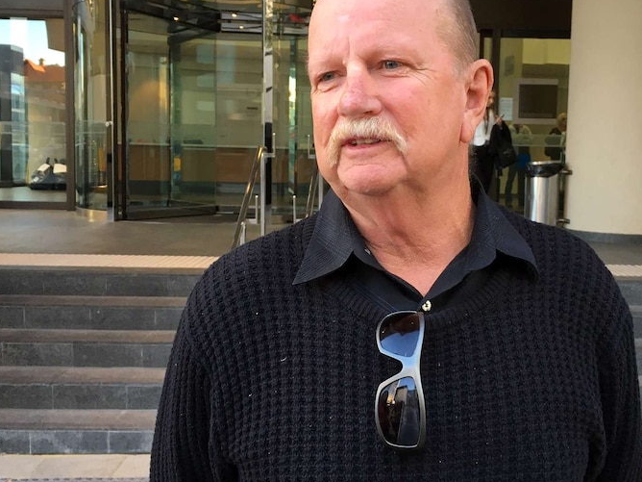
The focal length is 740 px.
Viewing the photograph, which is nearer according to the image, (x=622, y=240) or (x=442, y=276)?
(x=442, y=276)

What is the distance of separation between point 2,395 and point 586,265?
11.5 feet

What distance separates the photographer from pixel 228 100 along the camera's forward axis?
10380 mm

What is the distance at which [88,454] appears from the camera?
11.9ft

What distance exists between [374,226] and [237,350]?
0.28 m

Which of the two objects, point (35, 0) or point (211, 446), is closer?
point (211, 446)

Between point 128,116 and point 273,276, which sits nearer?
point 273,276

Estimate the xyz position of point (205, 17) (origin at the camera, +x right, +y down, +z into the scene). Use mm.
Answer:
(-1419, -2739, 9141)

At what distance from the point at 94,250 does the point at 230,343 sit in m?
4.97

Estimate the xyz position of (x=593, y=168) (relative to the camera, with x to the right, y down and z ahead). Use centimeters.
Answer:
(266, -70, 709)

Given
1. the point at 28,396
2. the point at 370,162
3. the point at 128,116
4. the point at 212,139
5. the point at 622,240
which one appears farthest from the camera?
the point at 212,139

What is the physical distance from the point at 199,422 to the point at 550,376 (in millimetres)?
535

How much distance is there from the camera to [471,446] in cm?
103

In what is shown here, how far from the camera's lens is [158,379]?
3.90 meters

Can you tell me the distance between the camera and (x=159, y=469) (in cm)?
124

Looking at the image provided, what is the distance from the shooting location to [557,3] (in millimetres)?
9644

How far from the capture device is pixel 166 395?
1.20 m

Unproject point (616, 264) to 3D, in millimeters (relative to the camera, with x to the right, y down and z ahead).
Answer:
(2172, 170, 5336)

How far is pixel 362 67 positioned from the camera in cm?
102

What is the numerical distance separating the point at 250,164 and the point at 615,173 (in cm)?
517

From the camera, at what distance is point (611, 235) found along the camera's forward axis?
703 cm

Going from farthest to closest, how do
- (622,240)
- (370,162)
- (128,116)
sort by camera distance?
(128,116), (622,240), (370,162)

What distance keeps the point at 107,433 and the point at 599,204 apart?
5.28 meters
